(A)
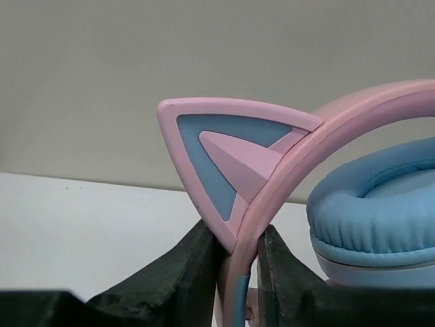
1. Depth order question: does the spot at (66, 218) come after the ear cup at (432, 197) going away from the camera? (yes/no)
yes
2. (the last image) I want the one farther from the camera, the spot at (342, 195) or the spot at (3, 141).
the spot at (3, 141)
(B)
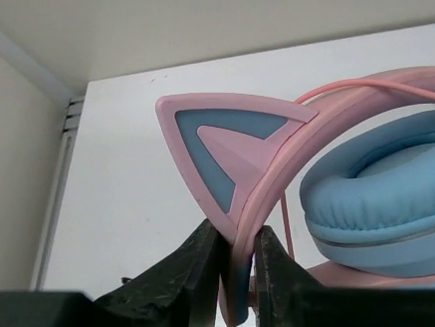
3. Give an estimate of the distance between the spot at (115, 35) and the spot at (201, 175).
59.1 cm
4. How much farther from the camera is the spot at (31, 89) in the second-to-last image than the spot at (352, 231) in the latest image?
51.2 cm
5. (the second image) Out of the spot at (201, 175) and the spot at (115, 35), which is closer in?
the spot at (201, 175)
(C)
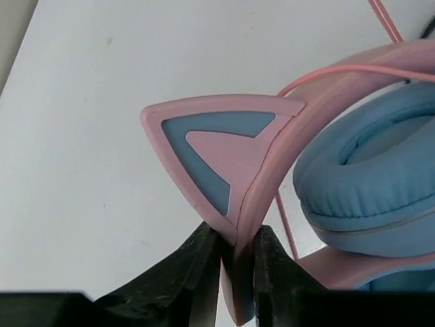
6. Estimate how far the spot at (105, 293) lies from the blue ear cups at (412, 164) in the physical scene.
44.9 cm
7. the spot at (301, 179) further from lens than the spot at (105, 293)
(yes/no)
no
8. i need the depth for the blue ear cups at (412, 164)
13.1 cm
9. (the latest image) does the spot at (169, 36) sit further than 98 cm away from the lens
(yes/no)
no
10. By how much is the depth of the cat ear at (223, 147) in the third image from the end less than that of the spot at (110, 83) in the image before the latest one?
61.7 cm
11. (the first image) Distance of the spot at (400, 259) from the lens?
11.5 cm
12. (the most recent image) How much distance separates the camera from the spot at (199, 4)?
47.7 cm
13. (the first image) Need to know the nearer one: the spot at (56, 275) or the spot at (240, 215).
the spot at (240, 215)
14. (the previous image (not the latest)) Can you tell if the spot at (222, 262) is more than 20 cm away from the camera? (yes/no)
no
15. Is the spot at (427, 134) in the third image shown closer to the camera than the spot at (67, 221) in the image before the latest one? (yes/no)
yes
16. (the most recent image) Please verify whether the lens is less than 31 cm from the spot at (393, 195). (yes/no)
yes
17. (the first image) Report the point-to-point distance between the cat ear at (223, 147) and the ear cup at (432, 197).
6.6 cm
